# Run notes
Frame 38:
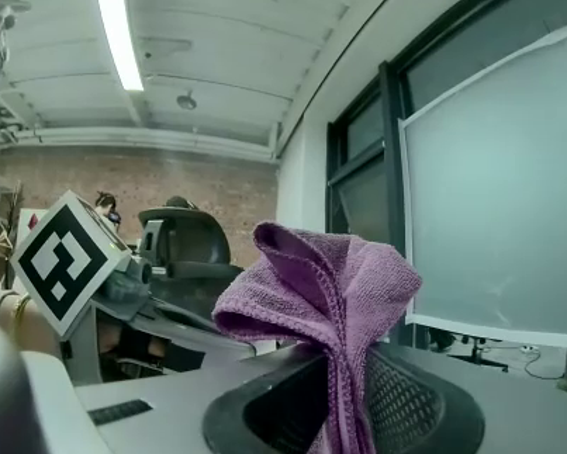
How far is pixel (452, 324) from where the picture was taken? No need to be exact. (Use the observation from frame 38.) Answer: Estimated at 72 cm.
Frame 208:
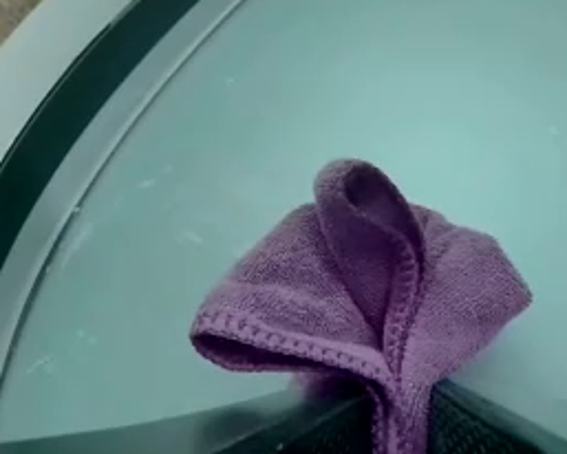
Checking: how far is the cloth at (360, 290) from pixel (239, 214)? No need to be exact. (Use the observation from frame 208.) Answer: approx 14 cm
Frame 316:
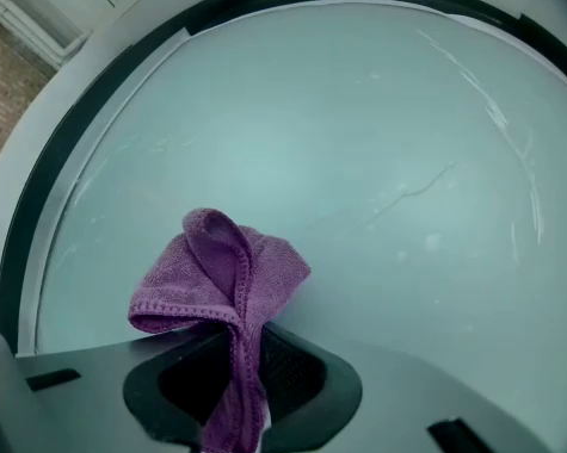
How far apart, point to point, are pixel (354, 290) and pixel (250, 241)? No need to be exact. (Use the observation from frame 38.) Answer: It comes to 284 cm.
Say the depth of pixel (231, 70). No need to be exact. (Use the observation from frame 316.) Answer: About 25 cm from the camera.
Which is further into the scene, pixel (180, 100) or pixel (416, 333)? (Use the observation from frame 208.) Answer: Pixel (180, 100) is further away.
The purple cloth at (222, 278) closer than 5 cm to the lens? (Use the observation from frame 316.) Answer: No.
